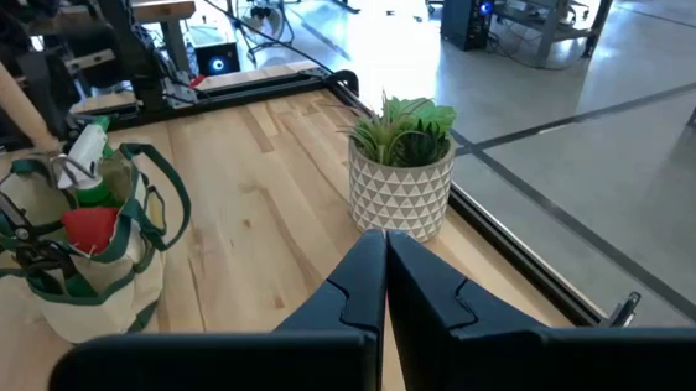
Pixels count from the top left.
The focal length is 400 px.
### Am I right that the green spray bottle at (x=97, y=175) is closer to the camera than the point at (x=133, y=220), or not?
No

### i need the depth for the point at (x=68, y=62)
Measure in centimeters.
36.4 centimeters from the camera.

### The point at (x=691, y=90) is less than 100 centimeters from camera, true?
No

